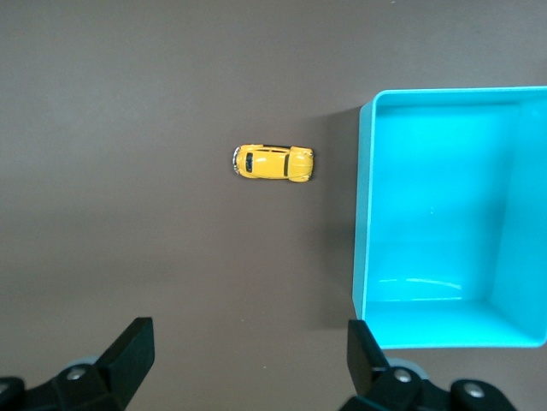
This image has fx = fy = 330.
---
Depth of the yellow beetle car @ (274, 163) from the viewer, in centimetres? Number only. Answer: 44.2
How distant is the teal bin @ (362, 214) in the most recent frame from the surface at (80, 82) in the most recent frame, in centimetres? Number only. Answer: 42.1
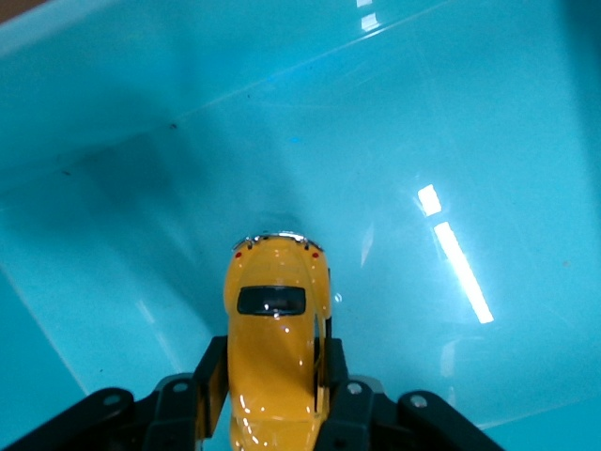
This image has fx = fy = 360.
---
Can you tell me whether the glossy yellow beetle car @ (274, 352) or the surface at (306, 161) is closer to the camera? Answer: glossy yellow beetle car @ (274, 352)
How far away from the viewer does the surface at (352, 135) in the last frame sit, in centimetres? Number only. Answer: 16.5
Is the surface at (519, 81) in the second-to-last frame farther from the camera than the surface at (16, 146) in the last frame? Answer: yes
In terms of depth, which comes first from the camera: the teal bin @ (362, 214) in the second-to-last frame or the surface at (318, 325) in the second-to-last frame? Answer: teal bin @ (362, 214) in the second-to-last frame
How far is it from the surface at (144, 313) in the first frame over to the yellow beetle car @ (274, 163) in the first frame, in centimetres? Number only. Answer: 32.5
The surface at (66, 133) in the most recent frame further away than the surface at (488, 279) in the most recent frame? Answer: no
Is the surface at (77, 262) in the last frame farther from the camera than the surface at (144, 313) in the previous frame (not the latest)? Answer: no
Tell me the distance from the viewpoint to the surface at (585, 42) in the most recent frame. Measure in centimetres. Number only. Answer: 15.2
